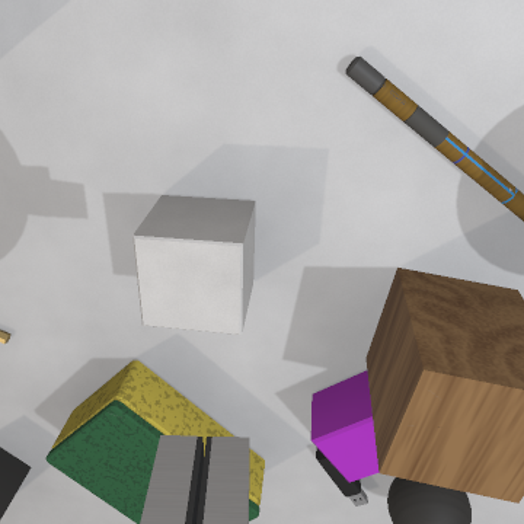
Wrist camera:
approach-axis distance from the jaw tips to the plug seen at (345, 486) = 5.2 inches
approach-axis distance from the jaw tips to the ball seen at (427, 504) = 4.2 inches
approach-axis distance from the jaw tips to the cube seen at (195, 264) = 3.8 inches
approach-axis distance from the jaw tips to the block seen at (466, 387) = 2.5 inches
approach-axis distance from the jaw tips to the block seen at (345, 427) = 4.2 inches
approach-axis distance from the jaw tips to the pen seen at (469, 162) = 4.7 inches
